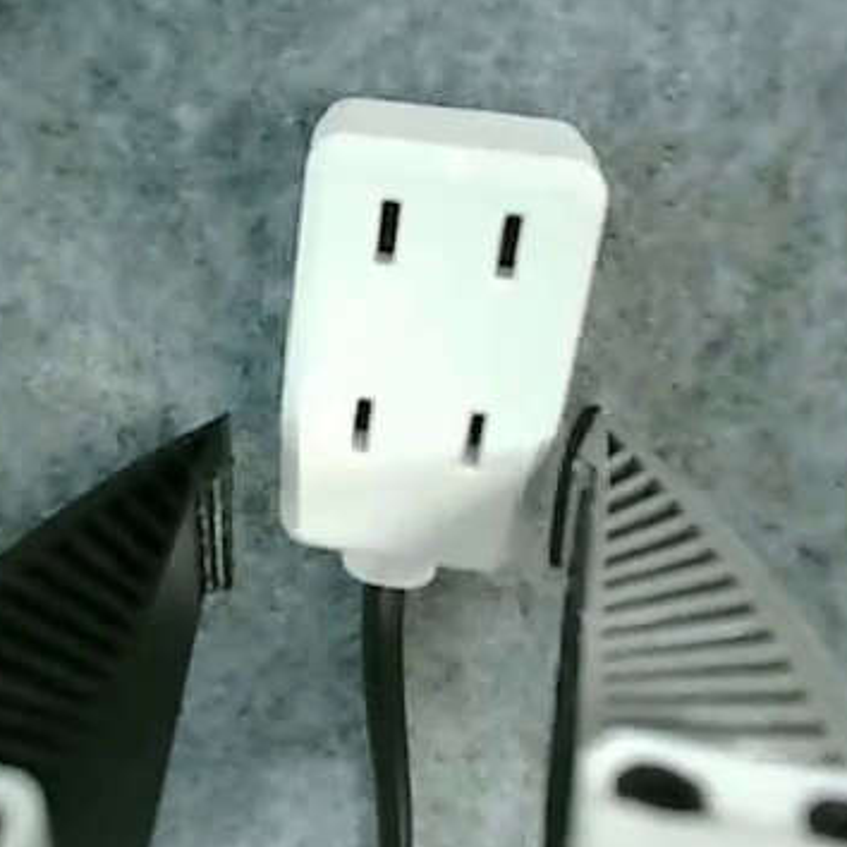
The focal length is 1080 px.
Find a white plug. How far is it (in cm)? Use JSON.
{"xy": [451, 226], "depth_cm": 10.6}
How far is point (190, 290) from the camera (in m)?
0.13
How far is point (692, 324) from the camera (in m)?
0.13
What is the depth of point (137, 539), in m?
0.11
